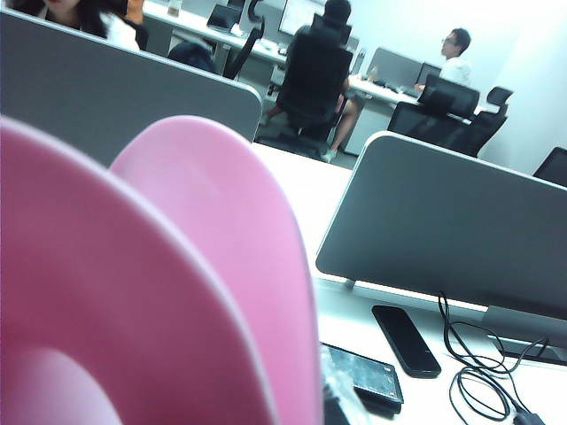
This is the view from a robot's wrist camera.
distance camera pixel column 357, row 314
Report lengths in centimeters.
81.2 centimeters
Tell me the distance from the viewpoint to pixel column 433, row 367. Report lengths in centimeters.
73.1 centimeters
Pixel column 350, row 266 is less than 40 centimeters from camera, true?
No
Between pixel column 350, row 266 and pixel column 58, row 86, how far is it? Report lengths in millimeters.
613 millimeters
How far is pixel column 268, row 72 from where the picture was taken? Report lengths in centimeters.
387.6 centimeters
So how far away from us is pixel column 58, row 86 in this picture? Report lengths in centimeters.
60.6 centimeters
